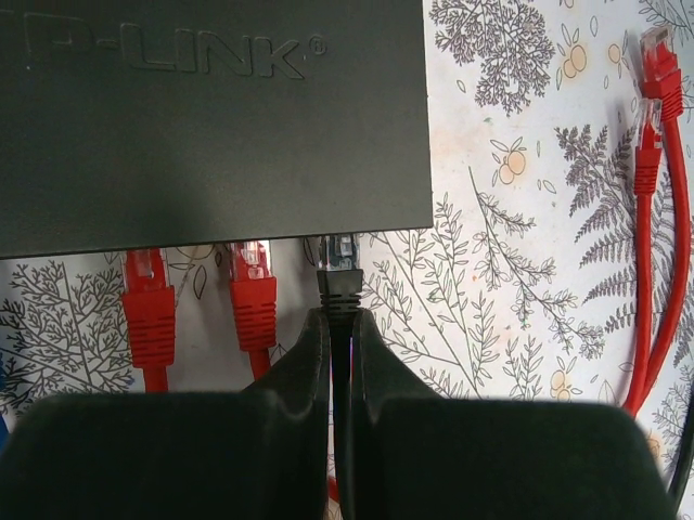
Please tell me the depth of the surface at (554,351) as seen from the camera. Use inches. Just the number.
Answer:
7.9
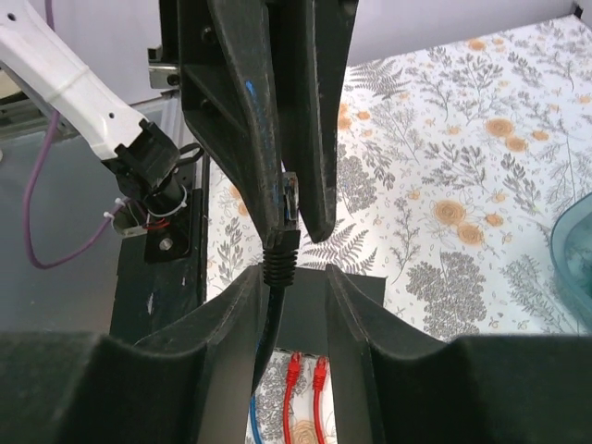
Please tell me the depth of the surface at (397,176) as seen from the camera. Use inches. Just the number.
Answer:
20.9
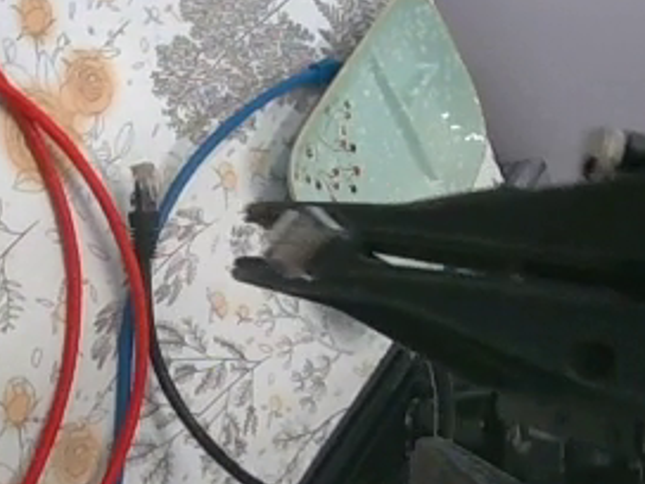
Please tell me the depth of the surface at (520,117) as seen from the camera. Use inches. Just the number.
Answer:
30.8
